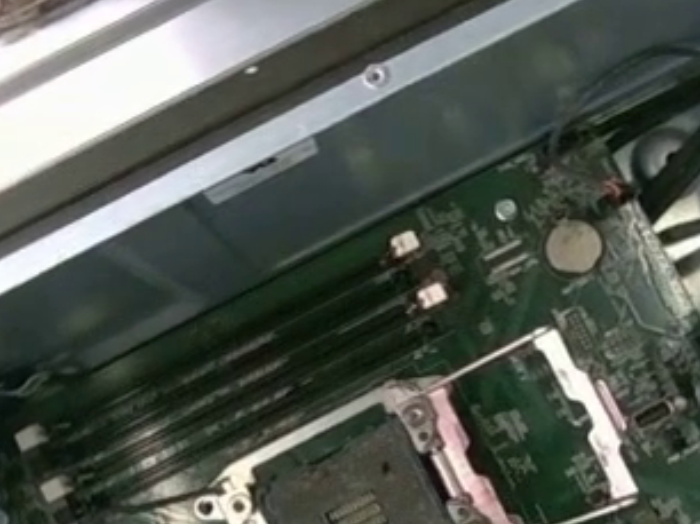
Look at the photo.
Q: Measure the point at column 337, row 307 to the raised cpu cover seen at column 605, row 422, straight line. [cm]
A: 10.6
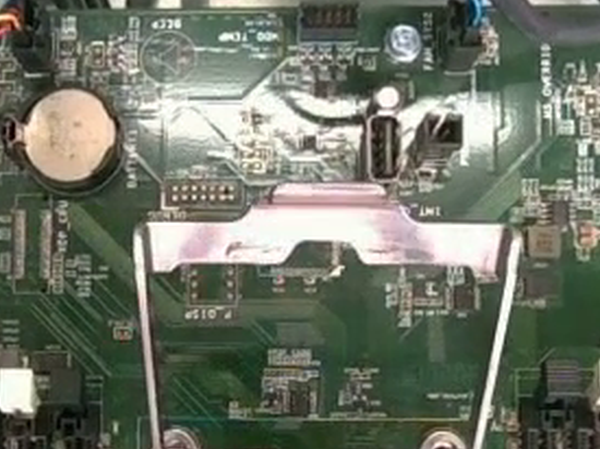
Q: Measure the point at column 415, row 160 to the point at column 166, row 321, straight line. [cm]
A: 6.3
